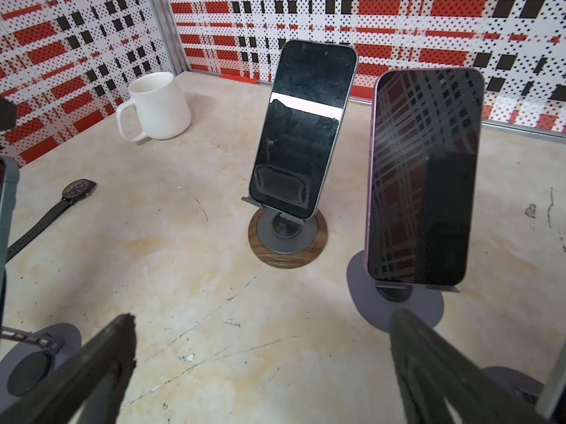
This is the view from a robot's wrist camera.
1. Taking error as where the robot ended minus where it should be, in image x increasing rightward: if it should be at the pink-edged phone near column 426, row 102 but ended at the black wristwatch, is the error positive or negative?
Negative
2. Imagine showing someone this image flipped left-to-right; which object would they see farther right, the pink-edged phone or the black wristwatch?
The black wristwatch
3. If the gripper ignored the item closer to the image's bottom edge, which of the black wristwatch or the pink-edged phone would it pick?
The pink-edged phone
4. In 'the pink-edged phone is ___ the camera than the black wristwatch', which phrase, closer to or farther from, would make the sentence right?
Closer to
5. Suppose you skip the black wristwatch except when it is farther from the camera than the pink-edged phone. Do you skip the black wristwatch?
No
